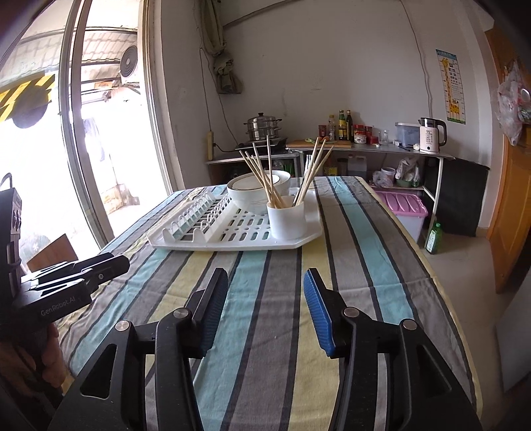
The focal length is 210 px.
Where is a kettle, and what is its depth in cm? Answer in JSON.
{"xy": [430, 140], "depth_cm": 88.3}
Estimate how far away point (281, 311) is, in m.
0.236
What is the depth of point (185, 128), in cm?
126.4
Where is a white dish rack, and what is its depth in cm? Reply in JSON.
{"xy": [211, 231], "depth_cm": 41.8}
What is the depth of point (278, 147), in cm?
142.7
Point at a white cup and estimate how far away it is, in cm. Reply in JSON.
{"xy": [286, 222], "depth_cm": 34.2}
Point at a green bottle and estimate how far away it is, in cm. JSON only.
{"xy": [434, 238], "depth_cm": 108.2}
